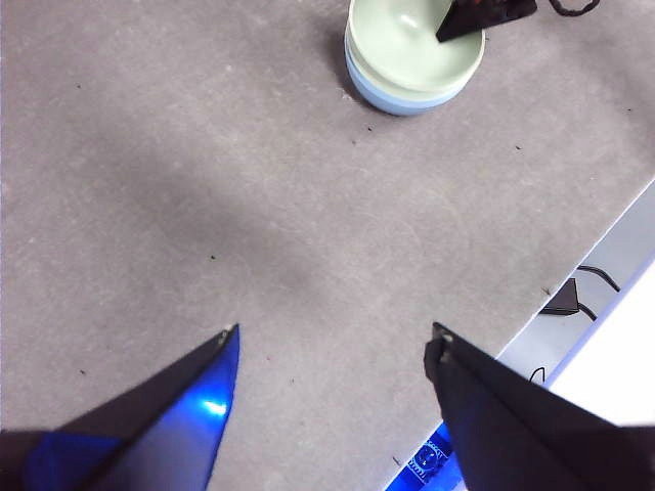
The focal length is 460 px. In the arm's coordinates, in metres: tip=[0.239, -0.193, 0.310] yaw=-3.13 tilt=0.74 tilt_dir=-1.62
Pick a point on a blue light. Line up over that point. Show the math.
Blue light: pixel (219, 409)
Spot straight below the gripper: (317, 404)
Gap right in the image ~ -0.028 m
Gap up in the image ~ -0.019 m
Image right, in the arm's axes = (cos(yaw), sin(yaw)) = (cos(-3.13), sin(-3.13)) = (-1.000, -0.012)
Image up, in the arm's axes = (-sin(yaw), cos(yaw)) = (0.012, -1.000)
Move = gap right * image right + gap up * image up = -0.028 * (-1.000, -0.012) + (-0.019) * (0.012, -1.000) = (0.028, 0.019) m
Target = tip + move = (0.239, -0.193) + (0.028, 0.019) = (0.267, -0.174) m
Distance to move = sqrt(0.028**2 + 0.019**2) = 0.034 m
Lined up to begin with (within 0.02 m)? 0.034 >= 0.02, so no
